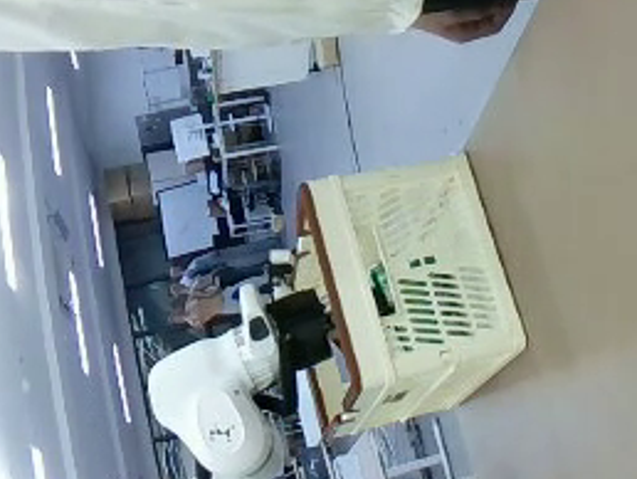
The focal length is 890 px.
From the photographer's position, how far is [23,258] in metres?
4.86

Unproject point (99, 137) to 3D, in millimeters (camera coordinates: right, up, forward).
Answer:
(-1309, 608, 5160)

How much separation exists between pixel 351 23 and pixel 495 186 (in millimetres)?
264

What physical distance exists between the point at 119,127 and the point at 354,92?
1513mm

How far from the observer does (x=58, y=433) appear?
4.69 metres

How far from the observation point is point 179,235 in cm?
517.5

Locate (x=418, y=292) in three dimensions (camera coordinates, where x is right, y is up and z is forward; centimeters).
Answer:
(11.1, -5.9, 98.2)

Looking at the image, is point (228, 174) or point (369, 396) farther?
point (228, 174)

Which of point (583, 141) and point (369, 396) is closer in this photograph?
point (583, 141)

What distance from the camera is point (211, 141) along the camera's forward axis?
528.2cm

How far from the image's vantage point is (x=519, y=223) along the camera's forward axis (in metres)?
0.93

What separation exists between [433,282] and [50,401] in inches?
163.92

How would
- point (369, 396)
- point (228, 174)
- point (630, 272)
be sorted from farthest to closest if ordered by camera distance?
point (228, 174), point (369, 396), point (630, 272)

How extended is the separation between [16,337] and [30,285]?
0.31 metres

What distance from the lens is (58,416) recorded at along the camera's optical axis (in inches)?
185.94

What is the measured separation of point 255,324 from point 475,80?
2029mm

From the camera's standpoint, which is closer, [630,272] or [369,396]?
[630,272]

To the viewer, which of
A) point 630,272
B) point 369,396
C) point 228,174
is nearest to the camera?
point 630,272

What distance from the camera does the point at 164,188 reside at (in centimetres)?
519.9

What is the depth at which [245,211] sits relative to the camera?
5270mm

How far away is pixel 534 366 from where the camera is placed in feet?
3.19

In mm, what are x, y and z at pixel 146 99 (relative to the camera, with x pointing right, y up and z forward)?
(-1044, 838, 5247)

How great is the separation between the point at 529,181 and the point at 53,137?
4599mm
